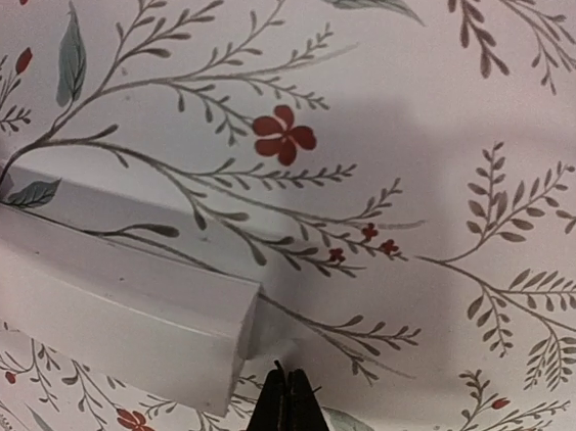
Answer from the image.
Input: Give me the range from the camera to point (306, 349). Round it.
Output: about 4 in
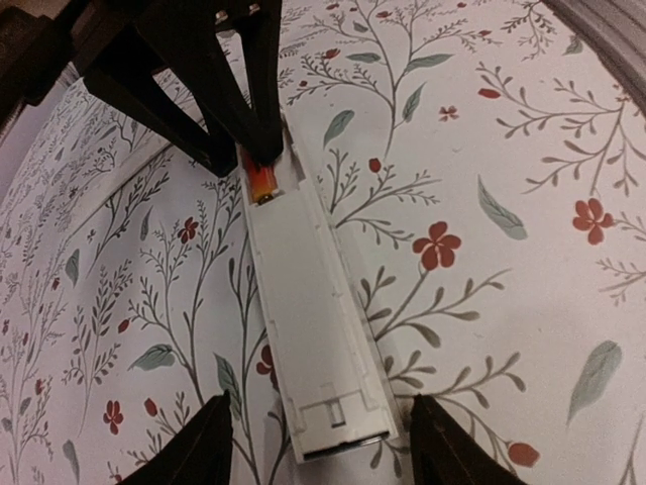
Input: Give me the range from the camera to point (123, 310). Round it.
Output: about 6 in
